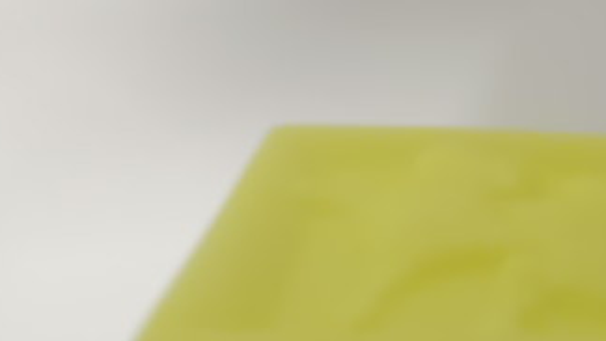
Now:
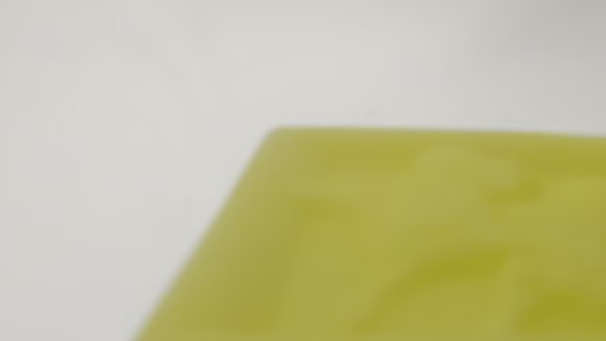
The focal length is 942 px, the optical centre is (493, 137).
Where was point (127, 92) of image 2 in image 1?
out of view
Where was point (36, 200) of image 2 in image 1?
out of view
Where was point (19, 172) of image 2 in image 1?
out of view
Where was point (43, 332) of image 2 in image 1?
out of view
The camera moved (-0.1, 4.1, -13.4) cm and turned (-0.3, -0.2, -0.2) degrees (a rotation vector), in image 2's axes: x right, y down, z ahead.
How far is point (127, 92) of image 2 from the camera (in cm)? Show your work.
In image 1: out of view, so can't triangulate
Estimated depth ~ 30.7 cm
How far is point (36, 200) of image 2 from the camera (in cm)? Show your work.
In image 1: out of view, so can't triangulate
Estimated depth ~ 31.8 cm
